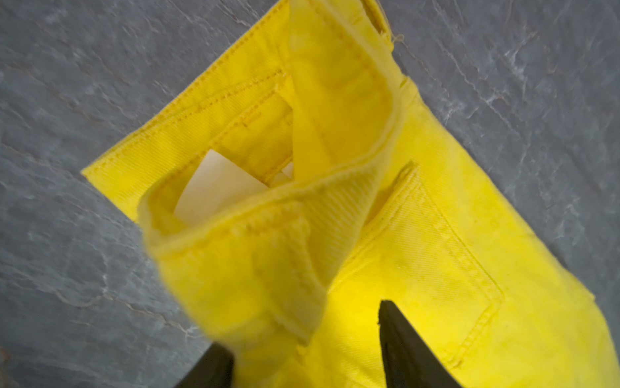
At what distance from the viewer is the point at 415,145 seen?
14.9 centimetres

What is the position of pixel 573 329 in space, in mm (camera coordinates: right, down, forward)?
(235, 113, 198)

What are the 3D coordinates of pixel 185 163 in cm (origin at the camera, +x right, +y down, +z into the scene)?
(-7.0, -1.6, 12.6)

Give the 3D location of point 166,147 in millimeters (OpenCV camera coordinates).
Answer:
(-80, -24, 124)

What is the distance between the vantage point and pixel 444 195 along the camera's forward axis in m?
0.158

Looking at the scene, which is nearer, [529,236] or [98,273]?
[98,273]

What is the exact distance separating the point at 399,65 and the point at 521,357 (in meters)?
0.237

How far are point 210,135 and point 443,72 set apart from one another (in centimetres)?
15.6

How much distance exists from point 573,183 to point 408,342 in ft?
0.762

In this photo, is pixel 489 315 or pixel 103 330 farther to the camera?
pixel 489 315

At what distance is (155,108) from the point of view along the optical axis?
121 millimetres

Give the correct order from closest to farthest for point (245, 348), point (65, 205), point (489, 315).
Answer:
point (245, 348) → point (65, 205) → point (489, 315)

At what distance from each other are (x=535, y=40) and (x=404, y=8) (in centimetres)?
10.8

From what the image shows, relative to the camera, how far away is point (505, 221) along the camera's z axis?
17.6cm

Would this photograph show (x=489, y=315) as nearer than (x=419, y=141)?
No

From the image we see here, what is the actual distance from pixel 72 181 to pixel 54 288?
59 millimetres

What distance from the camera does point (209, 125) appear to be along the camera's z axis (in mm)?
126

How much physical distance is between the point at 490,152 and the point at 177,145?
21.5 cm

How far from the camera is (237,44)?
0.123 metres

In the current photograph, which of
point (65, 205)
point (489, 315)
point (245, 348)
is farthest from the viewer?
point (489, 315)

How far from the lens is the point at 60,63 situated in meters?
0.111

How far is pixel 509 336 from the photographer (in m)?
0.180

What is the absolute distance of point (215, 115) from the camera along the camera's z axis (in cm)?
12.6
